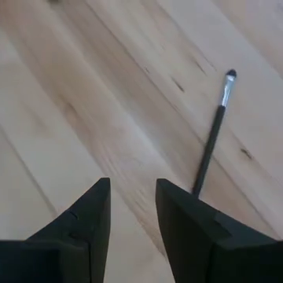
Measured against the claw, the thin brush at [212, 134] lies right.
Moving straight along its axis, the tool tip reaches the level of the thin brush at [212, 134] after 10 cm.
